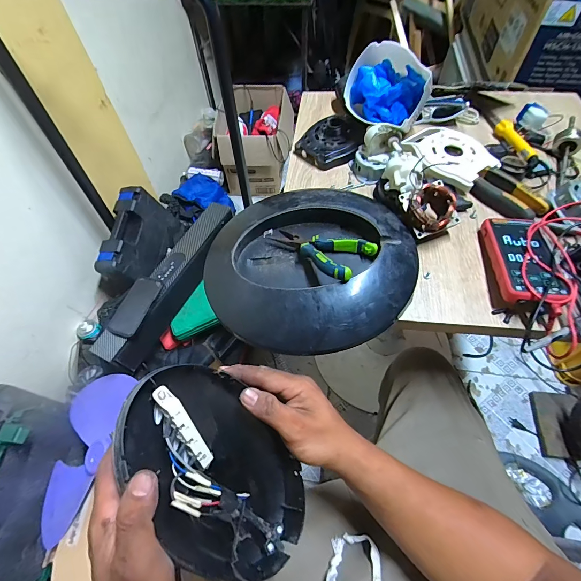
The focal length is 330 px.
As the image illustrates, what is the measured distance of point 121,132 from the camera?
109.0 centimetres

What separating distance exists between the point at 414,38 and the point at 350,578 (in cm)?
200.5

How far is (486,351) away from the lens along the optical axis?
116.8cm

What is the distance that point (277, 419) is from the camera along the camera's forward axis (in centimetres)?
31.7

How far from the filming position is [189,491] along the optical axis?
11.01 inches

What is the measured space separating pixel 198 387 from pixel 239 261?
21.6 centimetres

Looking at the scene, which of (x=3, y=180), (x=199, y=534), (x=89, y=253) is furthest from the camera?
(x=89, y=253)

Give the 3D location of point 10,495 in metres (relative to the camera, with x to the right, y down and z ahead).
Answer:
(-0.624, 0.457, 0.724)

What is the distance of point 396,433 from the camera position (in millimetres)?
535

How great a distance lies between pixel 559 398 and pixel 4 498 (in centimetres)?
153.2

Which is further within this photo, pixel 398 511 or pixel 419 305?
pixel 419 305

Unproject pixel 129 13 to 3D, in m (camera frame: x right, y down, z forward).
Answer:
(-0.533, -0.920, 1.078)

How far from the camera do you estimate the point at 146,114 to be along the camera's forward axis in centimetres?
129.5

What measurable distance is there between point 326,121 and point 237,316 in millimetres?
422

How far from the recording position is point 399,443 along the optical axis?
529 mm

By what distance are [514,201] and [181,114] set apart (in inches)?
60.43

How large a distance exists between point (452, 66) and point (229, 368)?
1.686 m

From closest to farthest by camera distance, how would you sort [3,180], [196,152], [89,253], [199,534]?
[199,534] < [3,180] < [89,253] < [196,152]

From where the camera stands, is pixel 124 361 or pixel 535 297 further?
pixel 124 361

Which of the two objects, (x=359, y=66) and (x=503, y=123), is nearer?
(x=359, y=66)

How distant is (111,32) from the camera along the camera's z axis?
1051mm

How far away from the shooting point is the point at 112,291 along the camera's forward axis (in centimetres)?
118.2

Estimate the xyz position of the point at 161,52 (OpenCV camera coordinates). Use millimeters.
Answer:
(-503, -926, 1266)
